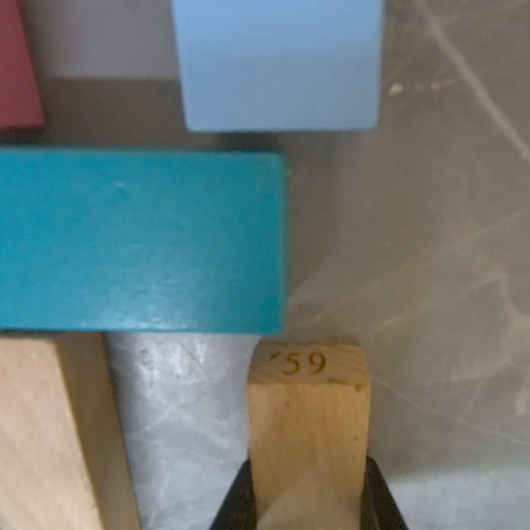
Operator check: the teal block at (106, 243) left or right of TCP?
left

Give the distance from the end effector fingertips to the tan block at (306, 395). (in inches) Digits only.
1.5

